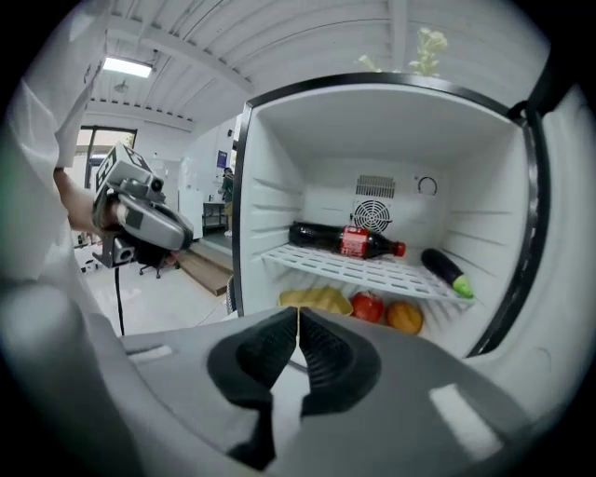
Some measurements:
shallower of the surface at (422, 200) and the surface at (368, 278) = The surface at (368, 278).
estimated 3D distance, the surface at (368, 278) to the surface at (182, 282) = 85.1in.
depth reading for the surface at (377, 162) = 11.1in.
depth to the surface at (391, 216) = 11.3in.
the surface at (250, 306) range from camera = 9.8in.
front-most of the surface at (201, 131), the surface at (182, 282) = The surface at (182, 282).
